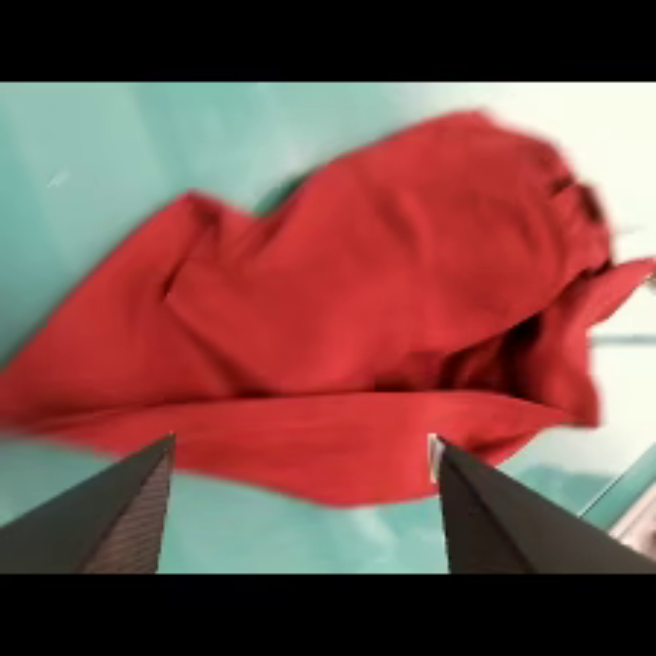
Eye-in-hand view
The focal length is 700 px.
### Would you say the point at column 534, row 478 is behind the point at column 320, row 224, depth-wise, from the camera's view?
yes

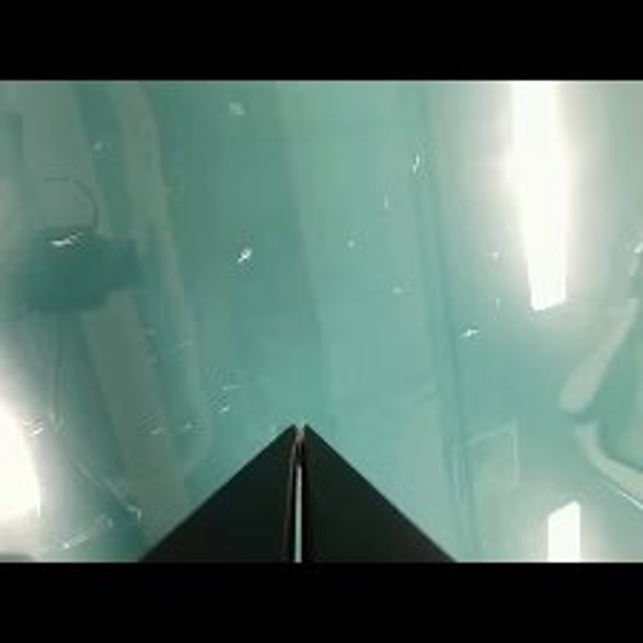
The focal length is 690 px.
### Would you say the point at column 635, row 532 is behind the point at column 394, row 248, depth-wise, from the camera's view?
yes

